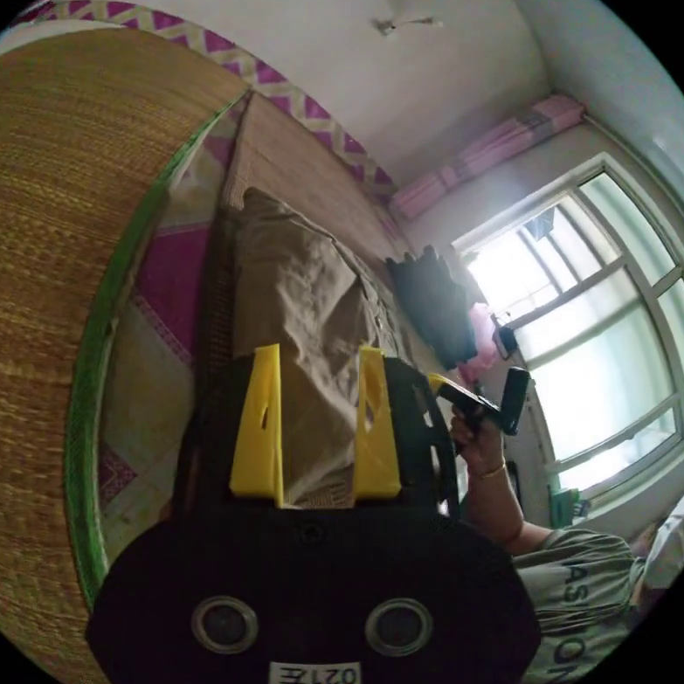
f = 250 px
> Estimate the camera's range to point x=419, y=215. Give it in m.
About 1.939 metres.
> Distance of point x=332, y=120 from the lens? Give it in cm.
About 133.3 centimetres.
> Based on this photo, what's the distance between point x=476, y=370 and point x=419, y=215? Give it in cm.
About 143.8 centimetres.
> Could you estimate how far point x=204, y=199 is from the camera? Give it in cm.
About 31.8 centimetres.
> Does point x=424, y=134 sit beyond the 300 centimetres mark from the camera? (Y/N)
N.
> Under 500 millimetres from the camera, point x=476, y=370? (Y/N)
N.
